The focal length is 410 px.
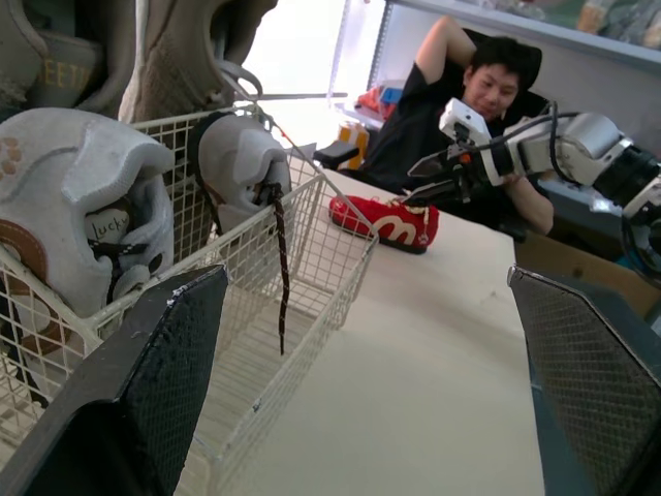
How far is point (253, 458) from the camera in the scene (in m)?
0.27

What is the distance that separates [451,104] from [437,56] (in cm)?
83.9

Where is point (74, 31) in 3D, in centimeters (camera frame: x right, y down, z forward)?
(-13.7, -11.3, 21.2)

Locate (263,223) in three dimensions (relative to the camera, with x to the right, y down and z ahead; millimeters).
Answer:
(-48, -16, 283)

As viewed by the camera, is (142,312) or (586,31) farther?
(586,31)

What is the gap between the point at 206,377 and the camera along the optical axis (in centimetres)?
8.5

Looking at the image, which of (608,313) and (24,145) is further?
(24,145)

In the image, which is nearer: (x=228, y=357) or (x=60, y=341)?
(x=60, y=341)

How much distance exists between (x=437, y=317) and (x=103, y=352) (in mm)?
442

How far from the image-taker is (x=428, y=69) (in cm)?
122.2

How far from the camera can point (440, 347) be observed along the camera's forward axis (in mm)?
425

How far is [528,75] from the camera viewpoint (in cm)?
110.5

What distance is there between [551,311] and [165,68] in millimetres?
270

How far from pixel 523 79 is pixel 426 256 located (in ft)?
2.58

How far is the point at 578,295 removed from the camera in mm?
75

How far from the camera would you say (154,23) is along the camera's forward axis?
25.9 centimetres

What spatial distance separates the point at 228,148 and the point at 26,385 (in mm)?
167

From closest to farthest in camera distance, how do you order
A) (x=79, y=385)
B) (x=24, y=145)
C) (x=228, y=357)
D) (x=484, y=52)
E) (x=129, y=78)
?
(x=79, y=385) → (x=24, y=145) → (x=129, y=78) → (x=228, y=357) → (x=484, y=52)

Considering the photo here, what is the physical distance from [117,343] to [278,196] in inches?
8.56

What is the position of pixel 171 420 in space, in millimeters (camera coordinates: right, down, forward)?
(-27, 29, 68)

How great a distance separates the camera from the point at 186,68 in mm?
262

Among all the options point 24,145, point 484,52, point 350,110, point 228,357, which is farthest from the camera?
point 350,110

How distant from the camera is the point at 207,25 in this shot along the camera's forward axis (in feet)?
0.83
